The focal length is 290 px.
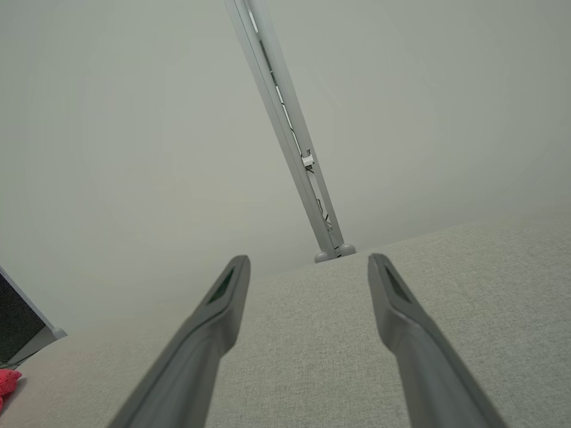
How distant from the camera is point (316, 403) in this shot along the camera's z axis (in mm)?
237

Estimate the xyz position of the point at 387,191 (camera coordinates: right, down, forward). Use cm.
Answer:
(24.5, -5.6, 70.2)

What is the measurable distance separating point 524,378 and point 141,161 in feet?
2.658

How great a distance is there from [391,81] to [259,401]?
62.2cm

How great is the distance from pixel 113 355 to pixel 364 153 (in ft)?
2.019

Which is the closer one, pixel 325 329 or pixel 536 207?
pixel 325 329

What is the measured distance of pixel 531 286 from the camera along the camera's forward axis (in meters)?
0.266

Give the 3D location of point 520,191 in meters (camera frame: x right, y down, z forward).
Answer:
(0.547, -0.054, 0.648)

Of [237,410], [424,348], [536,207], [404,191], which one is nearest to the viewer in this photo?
[424,348]

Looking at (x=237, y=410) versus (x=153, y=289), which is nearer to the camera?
(x=237, y=410)

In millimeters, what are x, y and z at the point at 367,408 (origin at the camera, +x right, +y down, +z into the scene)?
(64, 155, 217)

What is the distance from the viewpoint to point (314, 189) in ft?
2.404

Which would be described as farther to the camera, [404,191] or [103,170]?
[103,170]

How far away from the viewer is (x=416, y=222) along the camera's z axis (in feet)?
2.358

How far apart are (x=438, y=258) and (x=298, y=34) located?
516 millimetres

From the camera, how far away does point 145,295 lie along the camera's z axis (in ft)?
2.983

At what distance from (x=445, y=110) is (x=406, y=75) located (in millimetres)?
111

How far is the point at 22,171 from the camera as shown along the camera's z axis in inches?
31.63

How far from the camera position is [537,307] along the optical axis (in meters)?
0.243

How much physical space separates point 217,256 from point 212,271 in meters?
0.054

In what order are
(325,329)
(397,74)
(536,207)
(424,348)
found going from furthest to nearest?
1. (397,74)
2. (536,207)
3. (325,329)
4. (424,348)

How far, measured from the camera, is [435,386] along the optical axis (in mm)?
58

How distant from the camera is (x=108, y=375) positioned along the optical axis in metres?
0.393
